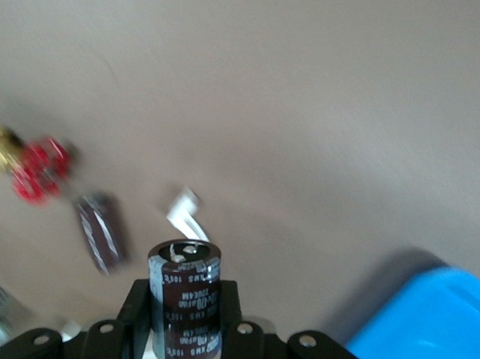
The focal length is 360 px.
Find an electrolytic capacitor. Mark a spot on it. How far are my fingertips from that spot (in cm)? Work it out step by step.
Where the fingertips would meet: pixel (184, 313), depth ≈ 16.4 cm
Electrolytic capacitor: pixel (183, 302), depth ≈ 13.8 cm
Forward = object depth - fingertip depth = 13.8 - 16.4 = -2.6 cm
Right of the fingertips ≈ 0.2 cm
Down from the fingertips ≈ -1.4 cm
Straight-line distance = √(forward² + right² + down²) = √((-2.6)² + 0.2² + (-1.4)²) = 3.0 cm
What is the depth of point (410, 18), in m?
0.281
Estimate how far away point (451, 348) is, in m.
0.369
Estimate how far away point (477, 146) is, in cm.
31.2
